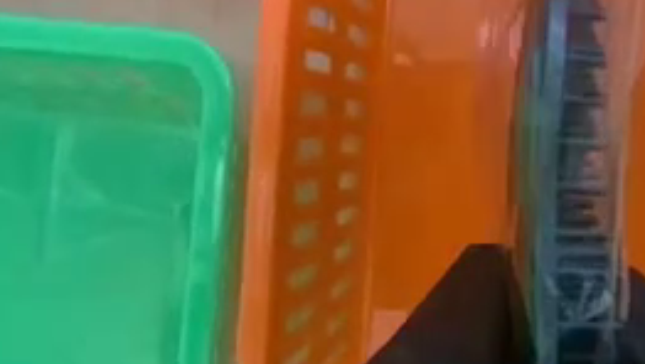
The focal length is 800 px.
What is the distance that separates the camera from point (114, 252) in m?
0.178

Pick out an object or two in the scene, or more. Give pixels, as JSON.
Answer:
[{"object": "clear plastic sleeve", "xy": [562, 136]}]

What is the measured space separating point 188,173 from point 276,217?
2.30 inches

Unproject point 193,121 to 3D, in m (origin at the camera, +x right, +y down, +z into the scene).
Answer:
(-0.026, -0.013, 0.172)

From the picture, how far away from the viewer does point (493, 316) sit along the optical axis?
8.0cm

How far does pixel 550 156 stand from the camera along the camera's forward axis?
64 mm

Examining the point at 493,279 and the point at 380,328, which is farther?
the point at 380,328

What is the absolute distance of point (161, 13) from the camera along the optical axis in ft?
0.575

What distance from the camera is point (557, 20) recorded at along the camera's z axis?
65 mm

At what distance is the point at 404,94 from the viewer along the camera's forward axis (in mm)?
167

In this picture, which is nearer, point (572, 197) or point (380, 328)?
point (572, 197)

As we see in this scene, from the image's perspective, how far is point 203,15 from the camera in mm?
174

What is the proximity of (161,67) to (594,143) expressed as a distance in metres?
0.077

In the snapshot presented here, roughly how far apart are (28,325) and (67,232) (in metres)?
0.022

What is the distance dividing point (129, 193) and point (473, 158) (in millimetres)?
72

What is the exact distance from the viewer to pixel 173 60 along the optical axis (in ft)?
0.385

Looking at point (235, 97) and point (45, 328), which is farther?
point (45, 328)

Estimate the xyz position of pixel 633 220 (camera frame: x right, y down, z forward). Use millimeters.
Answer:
(66, 8, 162)
